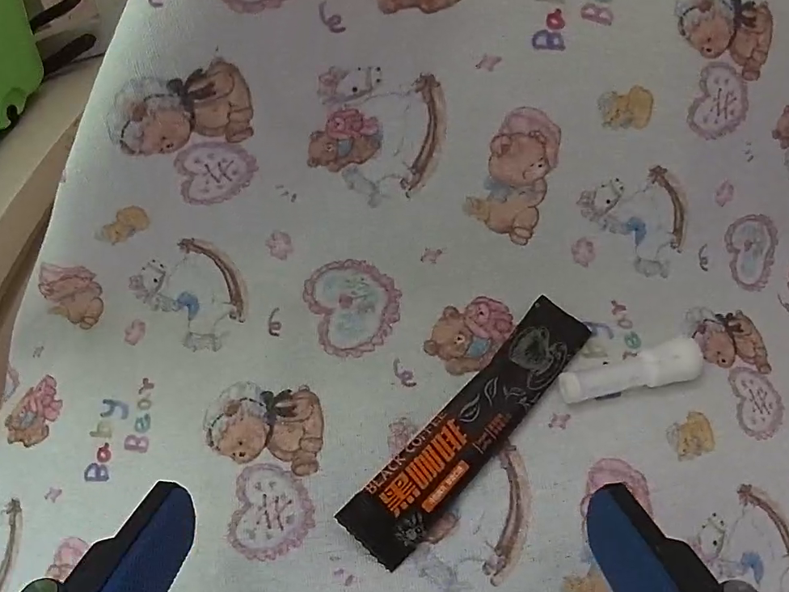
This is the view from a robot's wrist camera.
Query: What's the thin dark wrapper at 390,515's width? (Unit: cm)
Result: about 1.9 cm
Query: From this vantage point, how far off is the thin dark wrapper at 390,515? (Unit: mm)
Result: about 125 mm
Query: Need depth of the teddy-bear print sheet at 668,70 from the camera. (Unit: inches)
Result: about 4.7 in
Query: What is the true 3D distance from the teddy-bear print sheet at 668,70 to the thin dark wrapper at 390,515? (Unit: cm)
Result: about 15.6 cm
